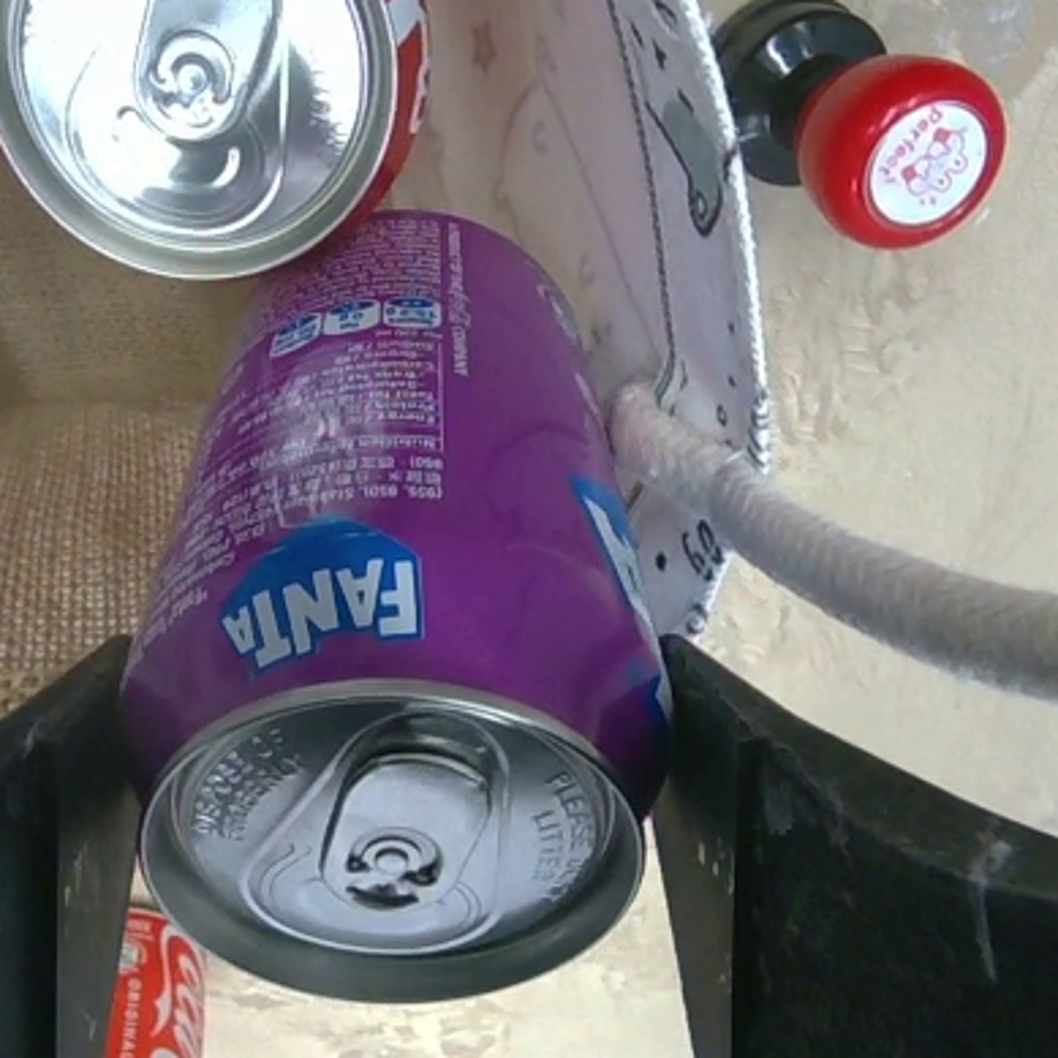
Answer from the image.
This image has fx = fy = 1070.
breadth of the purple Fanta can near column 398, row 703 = 5.8 centimeters
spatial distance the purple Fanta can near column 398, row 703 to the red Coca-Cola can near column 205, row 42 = 9.2 centimeters
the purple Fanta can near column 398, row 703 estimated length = 10.8 centimeters
